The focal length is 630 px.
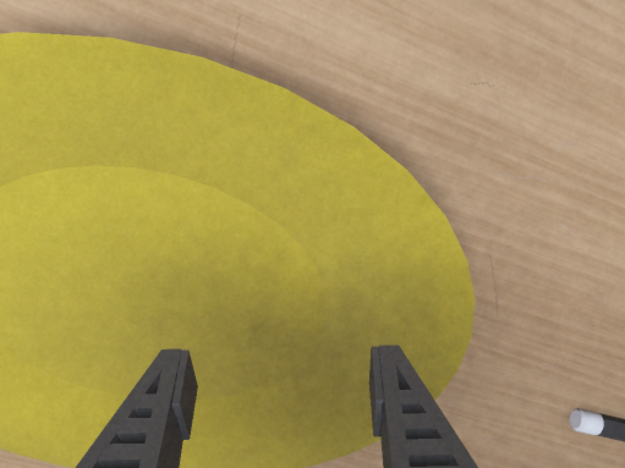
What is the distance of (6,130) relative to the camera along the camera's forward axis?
16.3cm

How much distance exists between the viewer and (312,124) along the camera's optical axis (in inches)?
6.01

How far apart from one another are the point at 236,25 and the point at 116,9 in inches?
1.13

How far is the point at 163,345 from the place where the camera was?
9.60 inches

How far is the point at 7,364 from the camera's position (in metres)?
0.252

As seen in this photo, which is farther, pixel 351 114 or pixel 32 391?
pixel 32 391

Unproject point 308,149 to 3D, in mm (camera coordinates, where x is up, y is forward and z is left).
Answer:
(22, 161, 1)

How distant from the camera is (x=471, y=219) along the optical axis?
0.199m

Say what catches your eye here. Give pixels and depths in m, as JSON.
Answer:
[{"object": "plate", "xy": [165, 246], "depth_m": 0.204}]

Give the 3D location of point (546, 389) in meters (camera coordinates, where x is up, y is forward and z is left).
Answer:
(-0.066, 0.270, -0.099)

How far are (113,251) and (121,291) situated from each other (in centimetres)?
2.1

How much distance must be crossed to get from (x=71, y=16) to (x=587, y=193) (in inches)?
5.98

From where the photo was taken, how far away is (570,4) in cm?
14.7

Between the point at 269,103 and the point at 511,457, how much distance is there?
0.244 meters

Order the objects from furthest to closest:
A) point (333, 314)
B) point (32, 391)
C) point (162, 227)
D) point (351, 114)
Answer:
point (32, 391) → point (333, 314) → point (162, 227) → point (351, 114)

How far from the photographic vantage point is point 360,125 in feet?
0.569

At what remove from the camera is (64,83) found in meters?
0.148

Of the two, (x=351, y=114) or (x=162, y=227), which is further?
(x=162, y=227)
